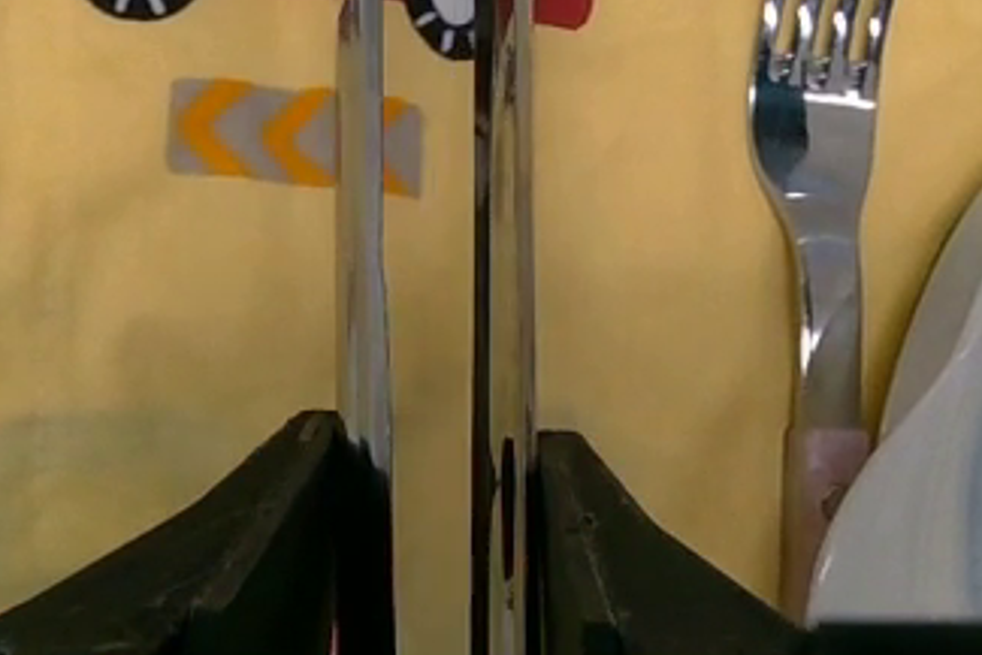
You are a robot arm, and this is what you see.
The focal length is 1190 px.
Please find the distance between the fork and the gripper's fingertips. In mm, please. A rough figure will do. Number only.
101
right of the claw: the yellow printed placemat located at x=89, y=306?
Nope.
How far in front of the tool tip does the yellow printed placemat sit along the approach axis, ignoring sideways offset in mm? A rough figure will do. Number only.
25
